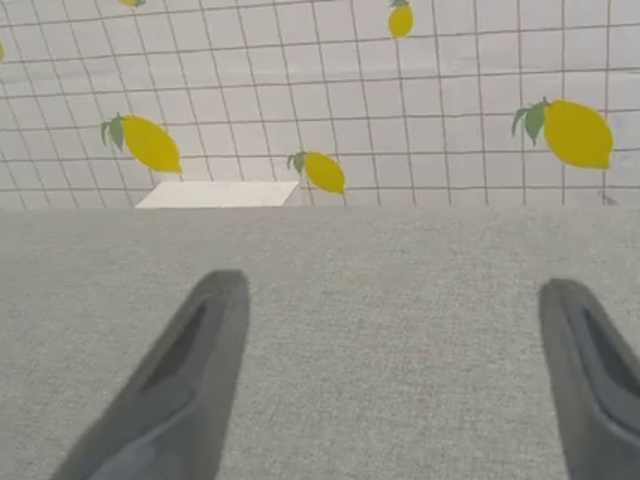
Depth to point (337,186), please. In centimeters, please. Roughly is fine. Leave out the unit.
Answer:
100
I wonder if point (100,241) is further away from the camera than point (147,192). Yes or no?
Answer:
no
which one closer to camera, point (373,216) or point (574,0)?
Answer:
point (373,216)
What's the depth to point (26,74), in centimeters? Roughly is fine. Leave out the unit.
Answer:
106
